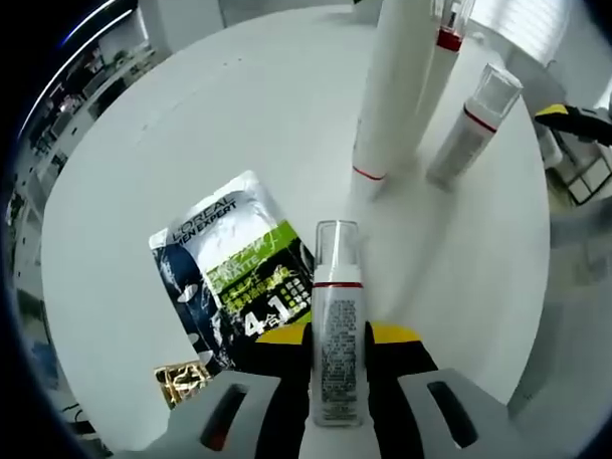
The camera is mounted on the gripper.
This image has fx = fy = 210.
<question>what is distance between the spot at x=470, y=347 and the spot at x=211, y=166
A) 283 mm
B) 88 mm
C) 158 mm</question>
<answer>A) 283 mm</answer>
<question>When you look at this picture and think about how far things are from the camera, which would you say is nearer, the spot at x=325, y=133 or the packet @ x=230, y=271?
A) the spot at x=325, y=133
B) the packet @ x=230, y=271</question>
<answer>B) the packet @ x=230, y=271</answer>
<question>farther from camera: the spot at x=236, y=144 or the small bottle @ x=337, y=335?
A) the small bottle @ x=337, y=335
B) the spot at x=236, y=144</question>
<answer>B) the spot at x=236, y=144</answer>
